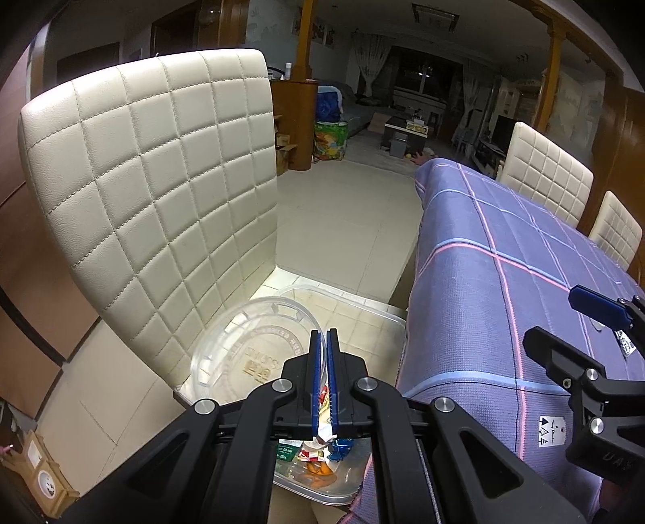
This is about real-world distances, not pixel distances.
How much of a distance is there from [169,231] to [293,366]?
271mm

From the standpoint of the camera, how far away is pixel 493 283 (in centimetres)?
20.7

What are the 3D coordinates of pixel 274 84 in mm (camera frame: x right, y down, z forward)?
(-412, -1626, 1644)

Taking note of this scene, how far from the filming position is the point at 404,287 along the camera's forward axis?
0.733 m

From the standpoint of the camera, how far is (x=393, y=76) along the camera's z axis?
412.0 cm

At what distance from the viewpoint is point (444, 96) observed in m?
4.128

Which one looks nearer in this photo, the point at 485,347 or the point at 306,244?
the point at 485,347

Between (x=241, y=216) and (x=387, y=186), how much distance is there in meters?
2.022

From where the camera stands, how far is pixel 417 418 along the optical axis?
6.7cm

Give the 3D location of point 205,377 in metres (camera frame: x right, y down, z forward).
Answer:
(-0.073, 0.065, 0.133)

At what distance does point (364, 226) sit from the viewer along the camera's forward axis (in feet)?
5.273

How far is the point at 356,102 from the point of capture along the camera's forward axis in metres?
4.418

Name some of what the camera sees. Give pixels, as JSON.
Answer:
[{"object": "clear plastic bin", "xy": [365, 308]}, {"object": "clear round plastic lid", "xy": [245, 346]}]

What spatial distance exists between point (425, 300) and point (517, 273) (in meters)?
0.127

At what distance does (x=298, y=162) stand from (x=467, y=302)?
2.223 m

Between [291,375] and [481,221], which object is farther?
[481,221]

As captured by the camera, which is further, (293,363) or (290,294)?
(290,294)

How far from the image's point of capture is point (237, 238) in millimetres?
418
